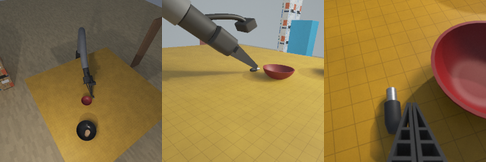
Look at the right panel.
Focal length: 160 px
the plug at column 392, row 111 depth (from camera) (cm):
12.4
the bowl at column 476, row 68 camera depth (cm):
15.3
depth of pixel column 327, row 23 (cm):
19.6
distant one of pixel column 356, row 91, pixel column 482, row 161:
pixel column 356, row 91
